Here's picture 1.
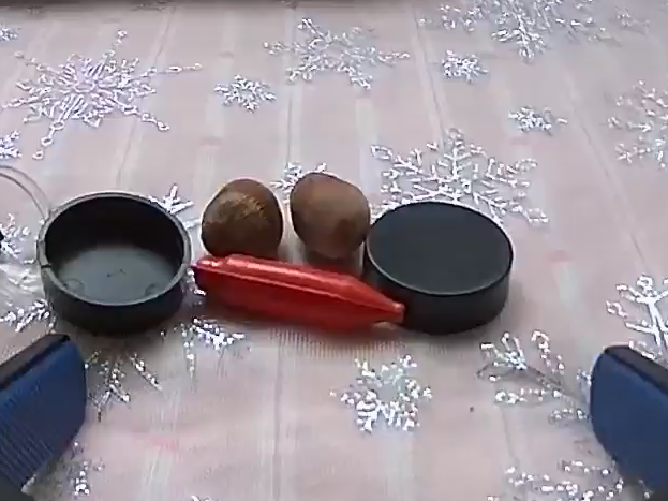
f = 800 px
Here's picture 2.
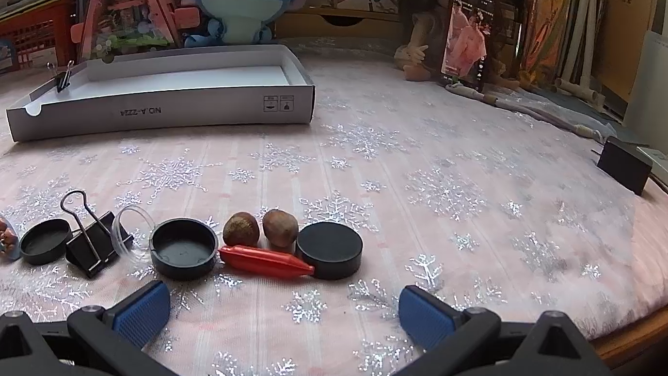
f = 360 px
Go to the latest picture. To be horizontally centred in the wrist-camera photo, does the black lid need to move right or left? right
